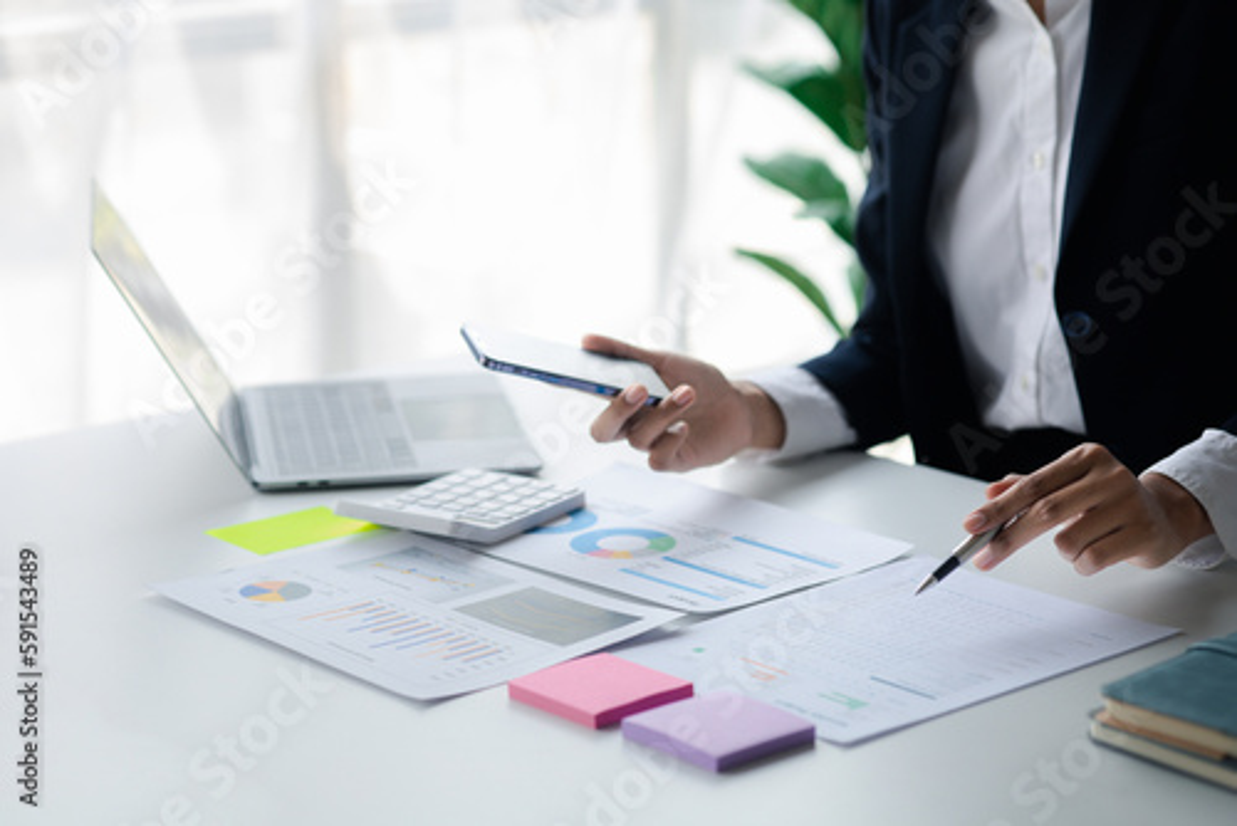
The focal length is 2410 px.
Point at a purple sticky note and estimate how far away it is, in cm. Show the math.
Position in the image: (718, 730)
Opposite edges: (624, 728), (815, 730)
Size in the image = sqrt((815 - 624)**2 + (730 - 728)**2) = 191 px
Real size ~ 9.1 cm
Distance from the camera = focal length * real size / size in the image = 2410 * 9.1 / 191 = 114.8 cm
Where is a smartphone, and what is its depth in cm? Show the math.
Position in the image: (560, 362)
Opposite edges: (463, 337), (669, 389)
Size in the image = sqrt((669 - 463)**2 + (389 - 337)**2) = 212 px
Real size ~ 12.9 cm
Distance from the camera = focal length * real size / size in the image = 2410 * 12.9 / 212 = 146.6 cm
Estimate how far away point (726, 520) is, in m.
1.460
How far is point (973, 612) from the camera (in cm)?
129.7
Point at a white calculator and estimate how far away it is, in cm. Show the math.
Position in the image: (471, 505)
Opposite edges: (335, 510), (582, 500)
Size in the image = sqrt((582 - 335)**2 + (510 - 500)**2) = 247 px
Real size ~ 14.8 cm
Distance from the camera = focal length * real size / size in the image = 2410 * 14.8 / 247 = 144.4 cm
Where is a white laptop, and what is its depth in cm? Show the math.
Position in the image: (320, 409)
Opposite edges: (92, 246), (538, 468)
Size in the image = sqrt((538 - 92)**2 + (468 - 246)**2) = 498 px
Real size ~ 33.3 cm
Distance from the camera = focal length * real size / size in the image = 2410 * 33.3 / 498 = 161.2 cm
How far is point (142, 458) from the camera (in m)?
1.603
